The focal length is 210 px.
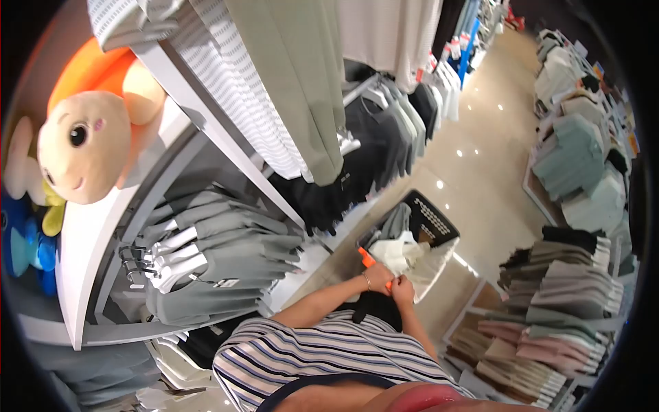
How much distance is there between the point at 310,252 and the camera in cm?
142.8

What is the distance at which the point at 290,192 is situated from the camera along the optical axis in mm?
783

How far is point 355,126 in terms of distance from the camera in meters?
0.88

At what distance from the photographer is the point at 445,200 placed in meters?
4.95

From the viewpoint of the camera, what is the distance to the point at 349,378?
0.573 ft

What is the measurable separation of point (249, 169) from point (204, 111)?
158 mm

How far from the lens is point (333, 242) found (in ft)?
4.72

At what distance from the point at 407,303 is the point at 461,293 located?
1104 mm

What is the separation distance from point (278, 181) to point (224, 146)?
525 mm

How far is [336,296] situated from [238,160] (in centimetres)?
37.9

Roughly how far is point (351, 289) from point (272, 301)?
1023 mm

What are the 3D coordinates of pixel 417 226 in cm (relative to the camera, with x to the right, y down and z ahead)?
(54.4, 11.6, 114.6)

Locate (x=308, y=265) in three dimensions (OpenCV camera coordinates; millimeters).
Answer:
(-109, 405, 1403)

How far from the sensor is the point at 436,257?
3.185 ft

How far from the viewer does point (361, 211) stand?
1484 millimetres

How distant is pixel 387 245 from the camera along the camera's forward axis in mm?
1014

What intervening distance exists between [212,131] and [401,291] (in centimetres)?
61.1

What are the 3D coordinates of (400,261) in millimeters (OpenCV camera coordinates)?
(389, 283, 1004)
